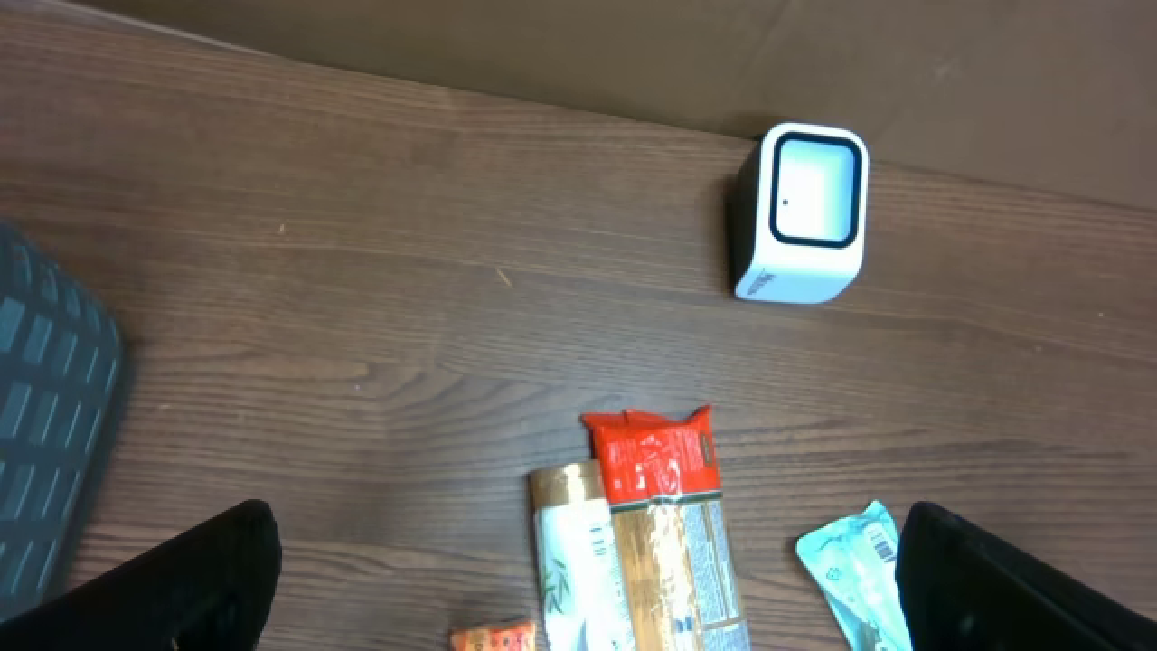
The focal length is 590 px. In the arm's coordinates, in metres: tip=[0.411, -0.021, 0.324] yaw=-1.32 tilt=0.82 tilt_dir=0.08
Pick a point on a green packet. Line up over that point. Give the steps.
Green packet: pixel (845, 550)
Spot straight below the gripper: (493, 537)
Error right in the picture ~ 0.259 m
Error up in the picture ~ -0.009 m
Picture right, in the arm's axes = (cos(yaw), sin(yaw)) = (cos(-1.32), sin(-1.32)) = (0.248, -0.969)
Picture up, in the arm's axes = (-sin(yaw), cos(yaw)) = (0.969, 0.248)
Move = error right * picture right + error up * picture up = 0.259 * (0.248, -0.969) + (-0.009) * (0.969, 0.248) = (0.056, -0.253) m
New position = tip + move = (0.411, -0.021) + (0.056, -0.253) = (0.467, -0.274) m
Distance to move = sqrt(0.056**2 + (-0.253)**2) = 0.259 m
Lined up already (within 0.02 m)? 0.259 >= 0.02, so no
